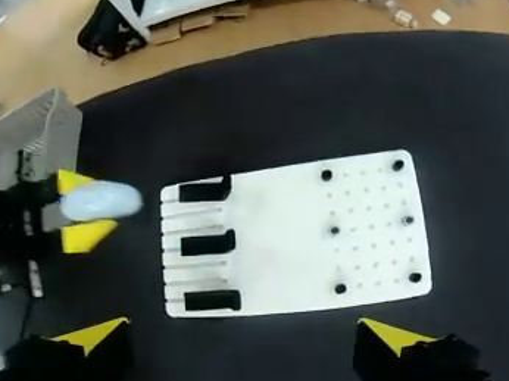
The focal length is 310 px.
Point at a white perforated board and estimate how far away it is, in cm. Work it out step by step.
Pixel: (289, 264)
Opposite edges: (282, 168), (302, 311)
Size in pixels = √((302 - 282)² + (311 - 168)²) = 144 px
Physical size ≈ 15.6 cm
Distance from the camera = focal length · physical size / size in pixels = 310 · 15.6 / 144 = 33.6 cm
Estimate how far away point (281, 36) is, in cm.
122.3
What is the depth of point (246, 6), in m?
1.25
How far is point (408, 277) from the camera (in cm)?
29.1
